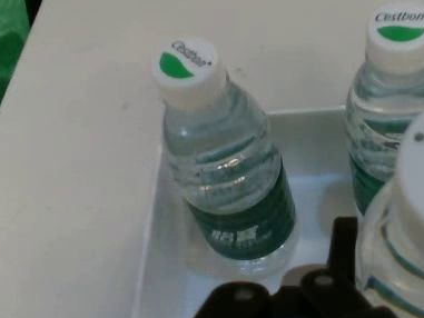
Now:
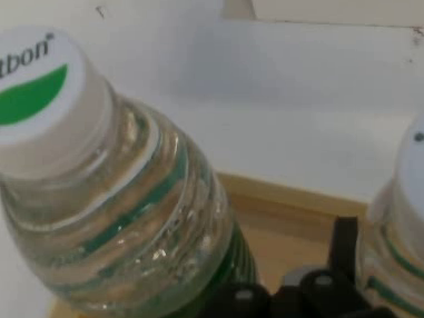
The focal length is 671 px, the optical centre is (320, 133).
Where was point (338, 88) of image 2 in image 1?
out of view
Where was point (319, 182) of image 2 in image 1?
out of view
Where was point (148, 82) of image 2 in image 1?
out of view
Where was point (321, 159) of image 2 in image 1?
out of view
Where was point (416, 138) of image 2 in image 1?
moved
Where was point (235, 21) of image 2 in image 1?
out of view
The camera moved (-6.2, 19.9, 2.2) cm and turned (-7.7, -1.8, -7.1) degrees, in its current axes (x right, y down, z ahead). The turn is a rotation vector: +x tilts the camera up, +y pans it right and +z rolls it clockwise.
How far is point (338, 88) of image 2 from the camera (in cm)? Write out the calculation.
Same point in image 1: out of view, so can't triangulate
Estimated depth ≈ 36.5 cm
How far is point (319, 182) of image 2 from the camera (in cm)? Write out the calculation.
Same point in image 1: out of view, so can't triangulate
Estimated depth ≈ 34.0 cm
